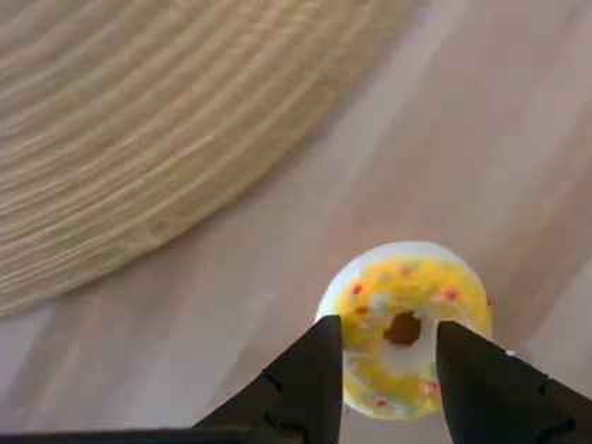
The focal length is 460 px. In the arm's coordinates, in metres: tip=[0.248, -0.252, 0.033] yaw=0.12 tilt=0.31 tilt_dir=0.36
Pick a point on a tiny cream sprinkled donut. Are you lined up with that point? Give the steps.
Tiny cream sprinkled donut: pixel (409, 287)
Spot straight below the gripper: (384, 326)
Offset right in the image ≈ 0.007 m
Offset up in the image ≈ 0.009 m
Image right, in the arm's axes = (cos(yaw), sin(yaw)) = (cos(0.12), sin(0.12)) = (0.993, 0.120)
Image up, in the arm's axes = (-sin(yaw), cos(yaw)) = (-0.120, 0.993)
Move = offset right × image right + offset up × image up = 0.007 × (0.993, 0.120) + 0.009 × (-0.120, 0.993) = (0.006, 0.010) m
Goal = tip + move = (0.248, -0.252) + (0.006, 0.010) = (0.254, -0.242) m
Distance to move = √(0.006² + 0.010²) = 0.012 m
Lined up (within 0.02 m)? 0.012 < 0.02, so yes
